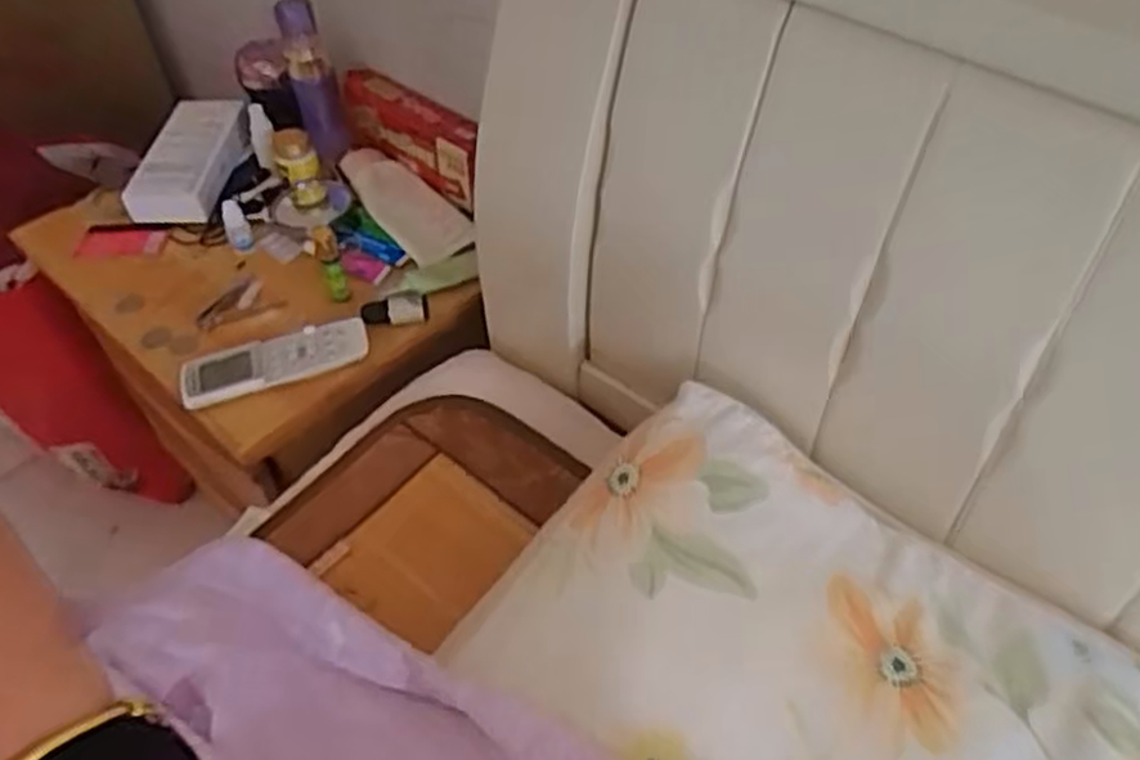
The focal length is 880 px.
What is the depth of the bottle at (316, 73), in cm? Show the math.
Edge pixels: (286, 0), (336, 168)
True size ~ 19.4 cm
Size in the image = sqrt((336 - 286)**2 + (168 - 0)**2) = 175 px
Depth = focal length * true size / size in the image = 880 * 19.4 / 175 = 97.6 cm
